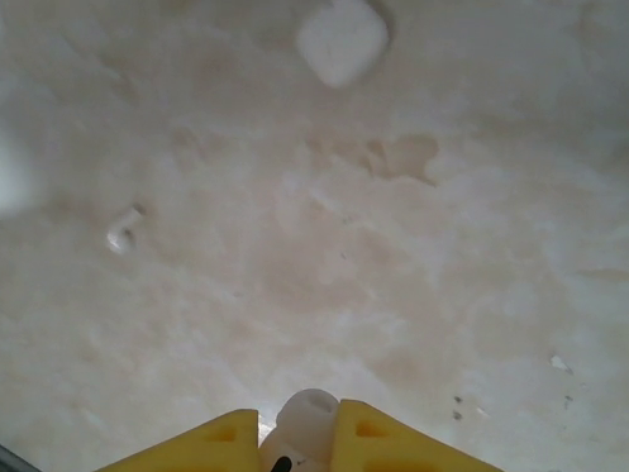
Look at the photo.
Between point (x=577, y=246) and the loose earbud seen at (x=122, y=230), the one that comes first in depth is point (x=577, y=246).
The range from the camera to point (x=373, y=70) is 11.2 inches.
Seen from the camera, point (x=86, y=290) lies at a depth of 13.8 inches.
